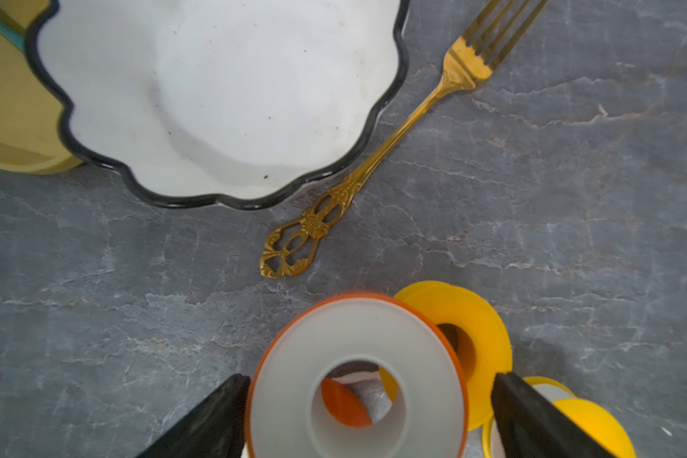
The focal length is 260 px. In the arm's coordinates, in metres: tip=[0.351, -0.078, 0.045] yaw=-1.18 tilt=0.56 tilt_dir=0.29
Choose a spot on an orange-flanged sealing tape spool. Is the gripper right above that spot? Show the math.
Orange-flanged sealing tape spool: at (356, 326)
Going straight down, the gripper lands at: (367, 346)
Offset right in the picture ≈ -0.006 m
Offset up in the picture ≈ 0.021 m
Picture right, in the arm's axes = (cos(yaw), sin(yaw)) = (cos(-1.18), sin(-1.18)) = (0.381, -0.925)
Picture up, in the arm's axes = (-sin(yaw), cos(yaw)) = (0.925, 0.381)
Move = offset right × picture right + offset up × picture up = -0.006 × (0.381, -0.925) + 0.021 × (0.925, 0.381) = (0.017, 0.014) m
New position = tip + move = (0.351, -0.078) + (0.017, 0.014) = (0.368, -0.064) m
Length of the move = √(0.017² + 0.014²) = 0.022 m
Lined up (within 0.02 m)? 0.022 ≥ 0.02, so no
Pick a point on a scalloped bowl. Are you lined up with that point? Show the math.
Scalloped bowl: at (227, 99)
Going straight down, the gripper lands at: (367, 346)
Offset right in the picture ≈ -0.070 m
Offset up in the picture ≈ 0.118 m
Picture right, in the arm's axes = (cos(yaw), sin(yaw)) = (cos(-1.18), sin(-1.18)) = (0.381, -0.925)
Picture up, in the arm's axes = (-sin(yaw), cos(yaw)) = (0.925, 0.381)
Move = offset right × picture right + offset up × picture up = -0.070 × (0.381, -0.925) + 0.118 × (0.925, 0.381) = (0.082, 0.110) m
New position = tip + move = (0.351, -0.078) + (0.082, 0.110) = (0.433, 0.032) m
Length of the move = √(0.082² + 0.110²) = 0.137 m
Lined up (within 0.02 m)? 0.137 ≥ 0.02, so no
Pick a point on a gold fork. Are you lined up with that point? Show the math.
Gold fork: at (473, 57)
Going straight down, the gripper lands at: (367, 346)
Offset right in the picture ≈ 0.060 m
Offset up in the picture ≈ 0.146 m
Picture right, in the arm's axes = (cos(yaw), sin(yaw)) = (cos(-1.18), sin(-1.18)) = (0.381, -0.925)
Picture up, in the arm's axes = (-sin(yaw), cos(yaw)) = (0.925, 0.381)
Move = offset right × picture right + offset up × picture up = 0.060 × (0.381, -0.925) + 0.146 × (0.925, 0.381) = (0.158, 0.000) m
New position = tip + move = (0.351, -0.078) + (0.158, 0.000) = (0.509, -0.078) m
Length of the move = √(0.158² + 0.000²) = 0.158 m
Lined up (within 0.02 m)? 0.158 ≥ 0.02, so no
